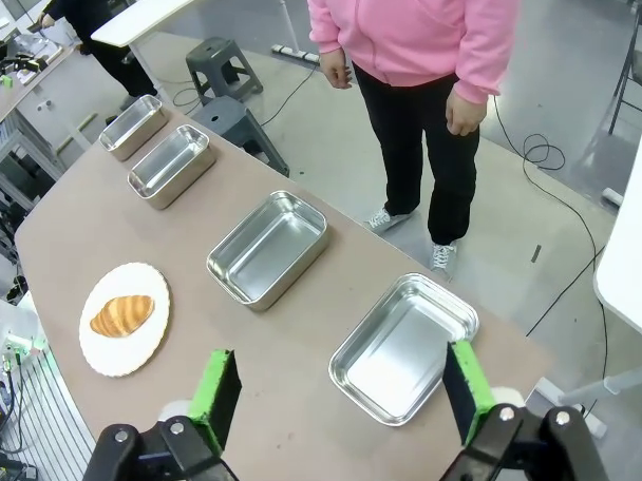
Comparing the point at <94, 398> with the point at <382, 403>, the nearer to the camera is the point at <382, 403>.
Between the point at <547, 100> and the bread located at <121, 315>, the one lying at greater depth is the point at <547, 100>.
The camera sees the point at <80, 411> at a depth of 0.56 metres.
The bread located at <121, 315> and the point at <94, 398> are 0.17 metres apart.
